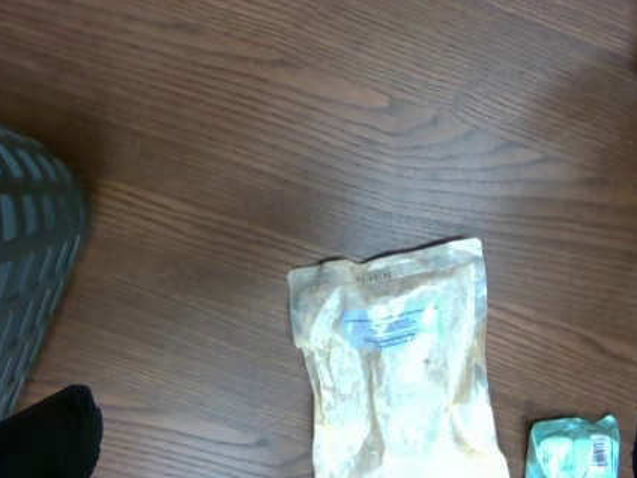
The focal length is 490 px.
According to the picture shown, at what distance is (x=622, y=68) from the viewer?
0.36 metres

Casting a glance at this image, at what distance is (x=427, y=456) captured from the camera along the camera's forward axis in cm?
37.2

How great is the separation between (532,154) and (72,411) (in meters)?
0.36

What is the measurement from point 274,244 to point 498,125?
7.66 inches

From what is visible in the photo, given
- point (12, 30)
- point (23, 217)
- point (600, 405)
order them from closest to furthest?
point (23, 217) < point (12, 30) < point (600, 405)

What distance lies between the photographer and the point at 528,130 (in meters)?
0.37

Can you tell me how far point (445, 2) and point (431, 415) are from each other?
1.021 feet

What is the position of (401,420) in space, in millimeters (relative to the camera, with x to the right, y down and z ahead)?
(64, 138, 367)

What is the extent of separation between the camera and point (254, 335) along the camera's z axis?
383 millimetres

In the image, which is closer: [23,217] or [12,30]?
[23,217]

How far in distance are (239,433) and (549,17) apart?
40.3 centimetres

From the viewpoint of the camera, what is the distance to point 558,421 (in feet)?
1.28

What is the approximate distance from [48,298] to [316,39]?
25.4cm

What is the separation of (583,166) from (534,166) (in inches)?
1.61

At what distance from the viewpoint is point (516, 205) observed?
0.38 metres

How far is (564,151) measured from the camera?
1.218 feet

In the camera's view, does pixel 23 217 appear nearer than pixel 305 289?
Yes

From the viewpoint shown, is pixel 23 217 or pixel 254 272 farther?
pixel 254 272

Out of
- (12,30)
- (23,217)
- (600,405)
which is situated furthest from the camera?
(600,405)

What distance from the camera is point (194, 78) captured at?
1.182 feet

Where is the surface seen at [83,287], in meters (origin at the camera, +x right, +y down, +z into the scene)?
(-0.176, 0.037, 0.376)

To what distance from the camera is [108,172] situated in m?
0.37

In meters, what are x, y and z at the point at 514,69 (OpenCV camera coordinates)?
(0.150, -0.129, 0.364)
